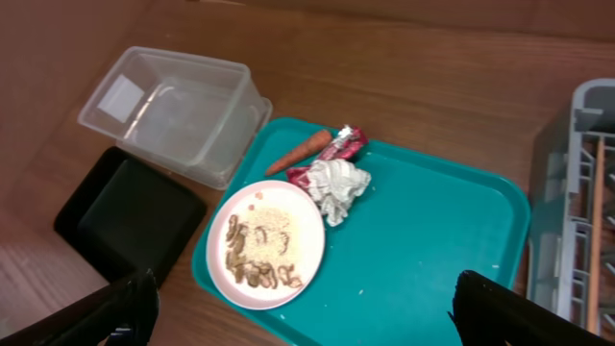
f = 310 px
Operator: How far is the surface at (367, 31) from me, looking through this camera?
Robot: About 58.5 cm
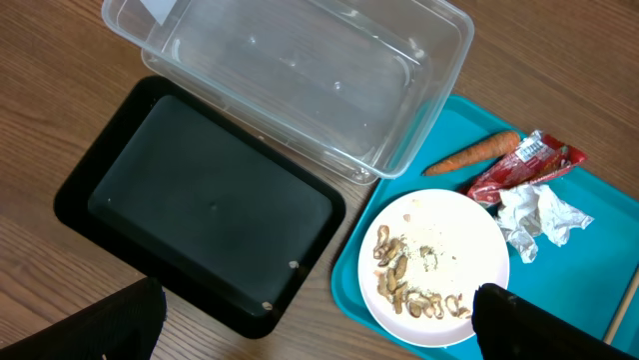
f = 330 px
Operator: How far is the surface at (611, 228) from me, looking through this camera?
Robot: About 43.0 cm
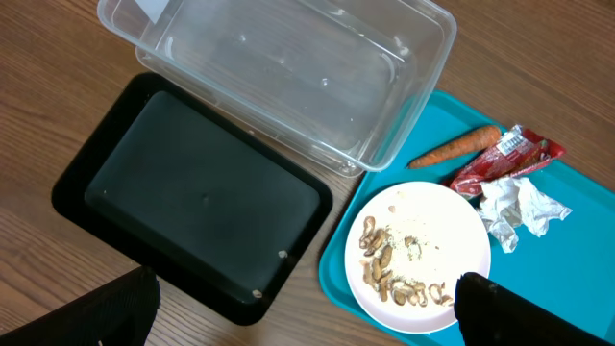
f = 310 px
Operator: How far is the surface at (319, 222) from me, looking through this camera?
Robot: About 39.1 cm
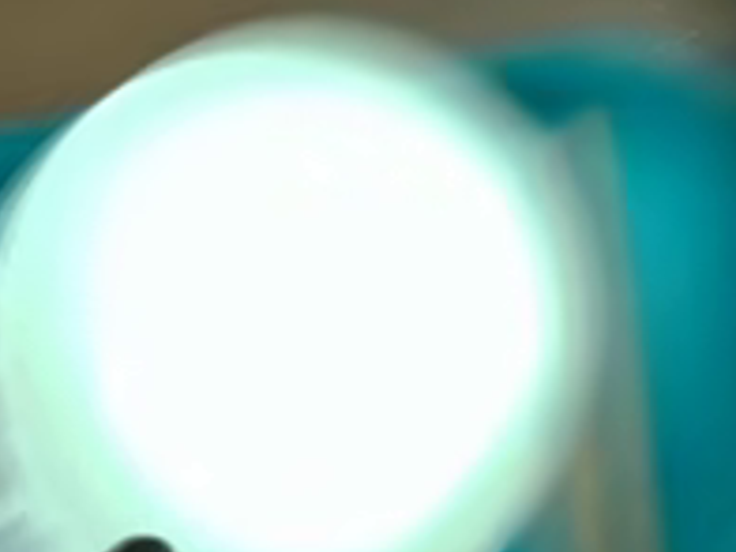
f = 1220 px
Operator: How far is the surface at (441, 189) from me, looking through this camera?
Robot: About 23.8 cm
